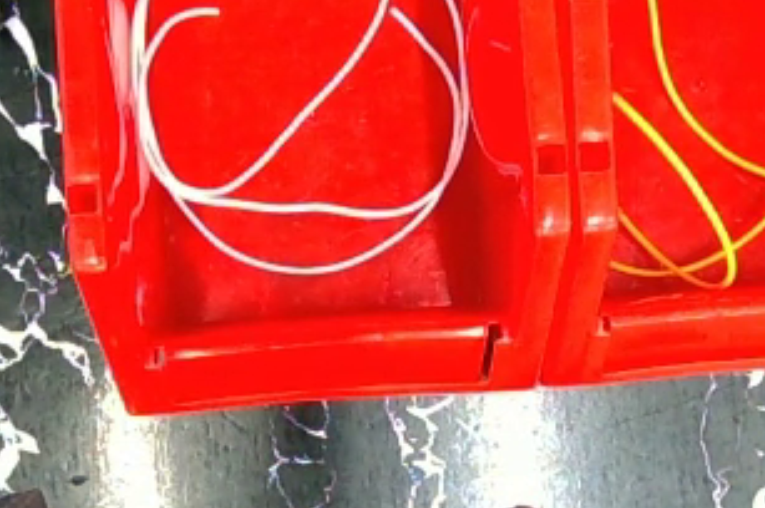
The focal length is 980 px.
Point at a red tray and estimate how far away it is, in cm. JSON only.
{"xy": [447, 315], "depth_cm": 26.8}
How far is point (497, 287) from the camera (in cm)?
27.8
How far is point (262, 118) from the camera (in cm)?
30.4
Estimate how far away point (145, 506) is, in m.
0.316
